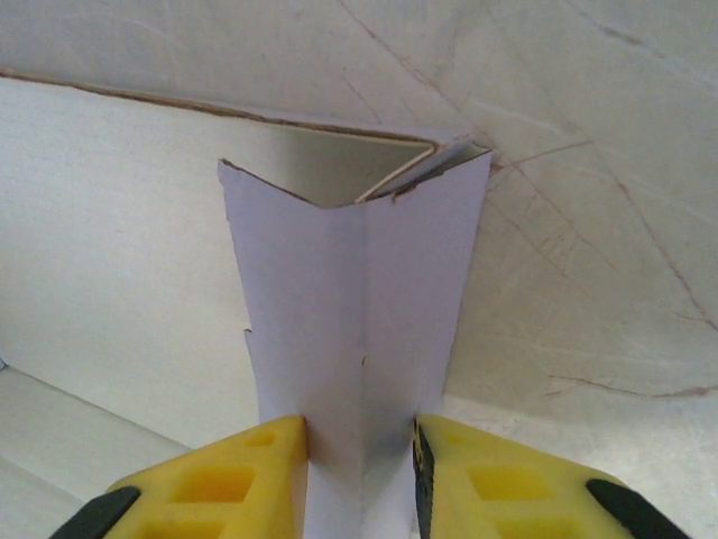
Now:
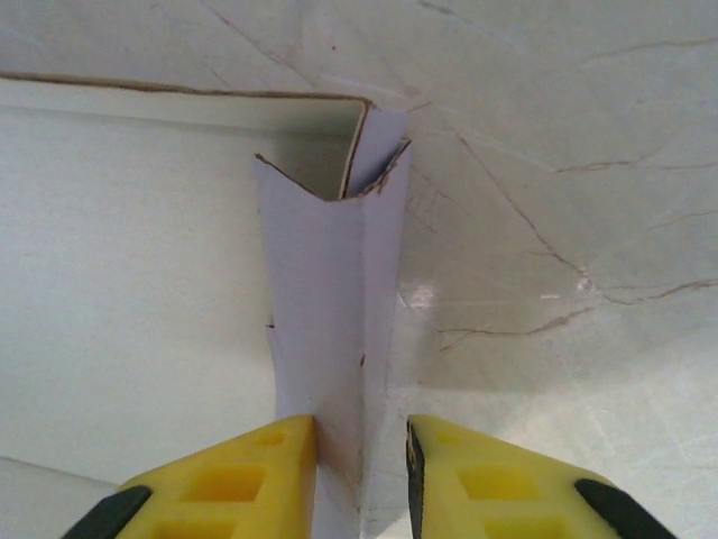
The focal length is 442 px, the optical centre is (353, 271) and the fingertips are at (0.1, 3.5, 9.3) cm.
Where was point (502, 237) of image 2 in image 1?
[646, 294]
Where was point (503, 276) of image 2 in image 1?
[638, 334]
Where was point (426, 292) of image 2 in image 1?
[543, 335]
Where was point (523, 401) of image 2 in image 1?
[631, 462]
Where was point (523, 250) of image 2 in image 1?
[669, 311]
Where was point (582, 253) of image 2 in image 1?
out of view
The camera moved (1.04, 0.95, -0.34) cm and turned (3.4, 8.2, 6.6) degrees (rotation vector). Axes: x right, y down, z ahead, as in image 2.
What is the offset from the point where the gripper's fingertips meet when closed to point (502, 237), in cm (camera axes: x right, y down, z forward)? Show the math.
Same point in image 1: (646, 294)
Lens distortion: small
Corrected for the turn = (646, 294) rotated by (-3.4, -8.2, -6.6) degrees = (565, 290)
Shift in x = 565 - 502 = 63 px
Pixels from centre = 565 - 353 = 212 px
Depth = (focal length * move right - pixels from centre * move ahead) / shift = (442 * 1.04 - 212 * (-0.34)) / 63 = (459.68 - (-72.08)) / 63 = 531.76 / 63 = 8.4 cm
Right of the camera = (x - centre x) * depth / focal length = (502 - 353) * 8.4 / 442 = 2.8 cm
Down from the camera = (y - centre y) * depth / focal length = (237 - 271) * 8.4 / 442 = -0.6 cm
From the fingertips = (right, down, depth) - fingertips = (2.8, -0.6, 8.4) - (0.1, 3.5, 9.3) = (2.7, -4.1, -0.9) cm
Between the fingers? no
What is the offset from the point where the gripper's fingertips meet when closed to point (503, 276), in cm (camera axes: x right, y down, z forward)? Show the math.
Same point in image 1: (638, 334)
Lens distortion: small
Corrected for the turn = (638, 334) rotated by (-3.4, -8.2, -6.6) degrees = (564, 328)
Shift in x = 564 - 503 = 61 px
Pixels from centre = 564 - 353 = 211 px
Depth = (focal length * move right - pixels from centre * move ahead) / shift = (442 * 1.04 - 211 * (-0.34)) / 61 = (459.68 - (-71.74)) / 61 = 531.42 / 61 = 8.7 cm
Right of the camera = (x - centre x) * depth / focal length = (503 - 353) * 8.7 / 442 = 3.0 cm
Down from the camera = (y - centre y) * depth / focal length = (276 - 271) * 8.7 / 442 = 0.1 cm
From the fingertips = (right, down, depth) - fingertips = (3.0, 0.1, 8.7) - (0.1, 3.5, 9.3) = (2.9, -3.4, -0.6) cm
Between the fingers? no
